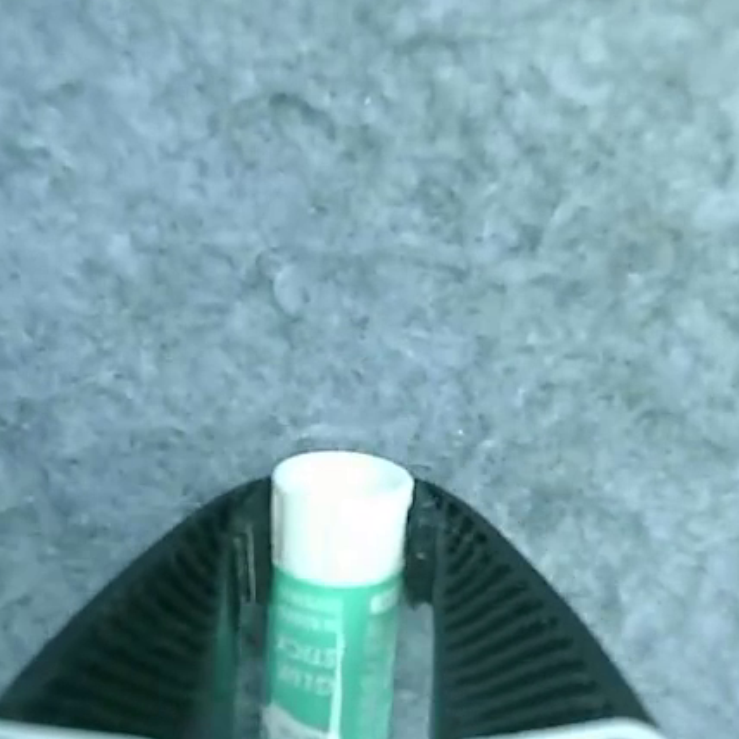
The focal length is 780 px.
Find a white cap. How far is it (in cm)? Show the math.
Position in the image: (341, 522)
Endpoints: (272, 510), (404, 525)
Size in pixels = √((404 - 272)² + (525 - 510)²) = 133 px
True size ≈ 1.9 cm
Distance = focal length × true size / size in pixels = 780 × 1.9 / 133 = 11.1 cm
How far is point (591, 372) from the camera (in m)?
0.119
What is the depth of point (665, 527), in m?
0.126
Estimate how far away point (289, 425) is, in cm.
12.2
